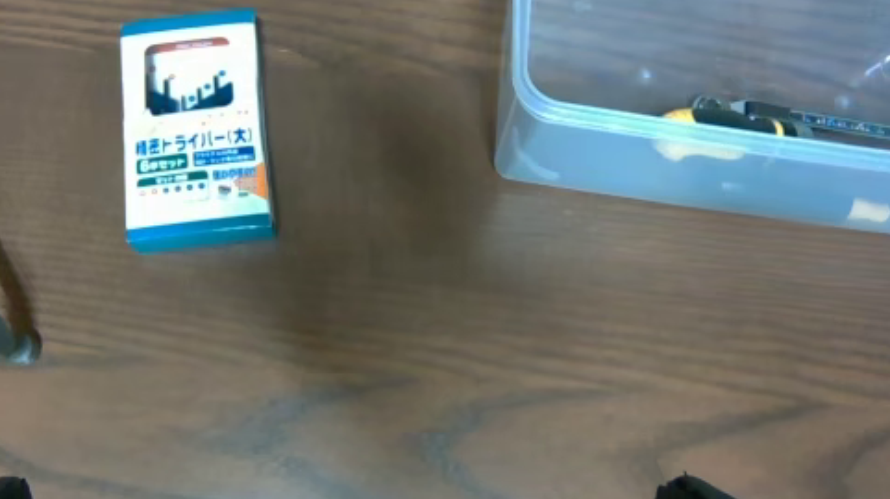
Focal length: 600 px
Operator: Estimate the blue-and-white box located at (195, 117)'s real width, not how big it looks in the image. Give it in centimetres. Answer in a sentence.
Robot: Measured across, the blue-and-white box located at (195, 117) comes to 7.6 centimetres.
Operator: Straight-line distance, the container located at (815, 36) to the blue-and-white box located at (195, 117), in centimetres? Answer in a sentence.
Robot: The container located at (815, 36) and the blue-and-white box located at (195, 117) sit about 37.6 centimetres from each other.
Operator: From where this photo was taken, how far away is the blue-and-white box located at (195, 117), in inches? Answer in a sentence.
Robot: The blue-and-white box located at (195, 117) has a depth from the camera of 12.9 inches.
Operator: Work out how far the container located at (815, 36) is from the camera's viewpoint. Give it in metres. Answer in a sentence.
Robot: Seen from the camera, the container located at (815, 36) lies at a depth of 0.365 metres.
